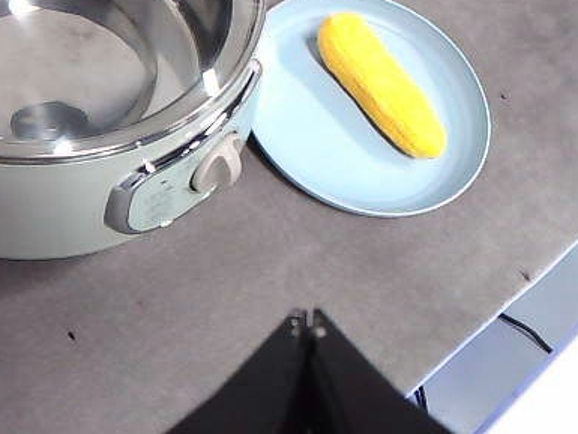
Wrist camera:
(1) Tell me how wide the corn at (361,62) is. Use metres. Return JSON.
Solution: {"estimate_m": 0.043}
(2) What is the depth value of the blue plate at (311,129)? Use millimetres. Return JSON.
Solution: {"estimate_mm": 505}
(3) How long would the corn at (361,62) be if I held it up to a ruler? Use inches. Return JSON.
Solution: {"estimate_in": 5.2}
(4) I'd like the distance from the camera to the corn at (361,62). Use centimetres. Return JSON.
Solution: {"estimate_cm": 50.8}
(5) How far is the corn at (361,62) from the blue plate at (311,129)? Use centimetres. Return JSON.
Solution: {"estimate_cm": 6.3}
